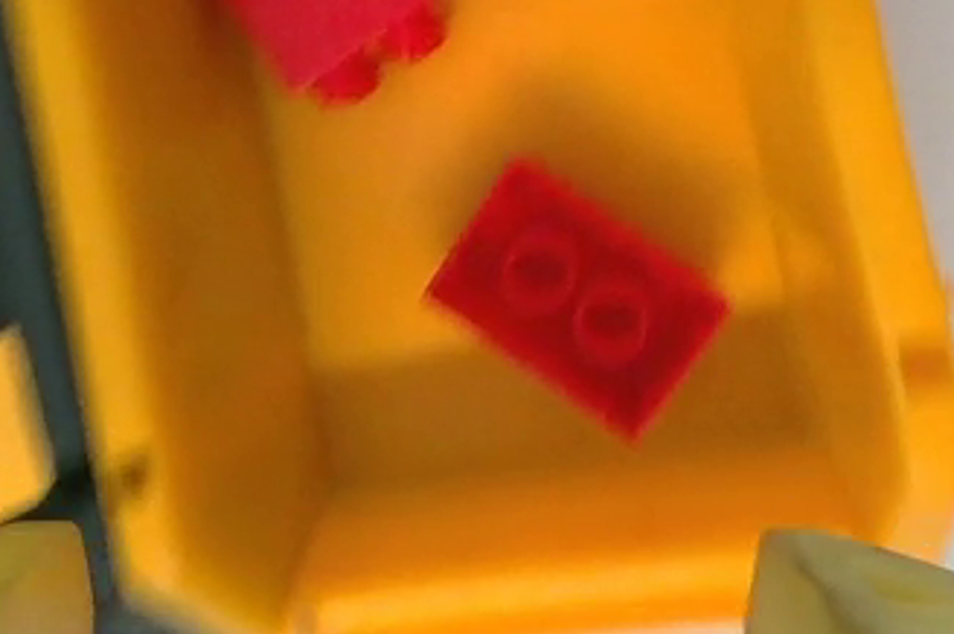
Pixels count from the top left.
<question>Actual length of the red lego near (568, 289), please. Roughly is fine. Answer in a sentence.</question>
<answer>The overall length of the red lego near (568, 289) works out to 47mm.</answer>
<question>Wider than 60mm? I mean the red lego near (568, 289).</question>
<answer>no</answer>
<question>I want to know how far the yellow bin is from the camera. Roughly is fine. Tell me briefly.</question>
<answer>Measured from the camera, the yellow bin is 241mm away.</answer>
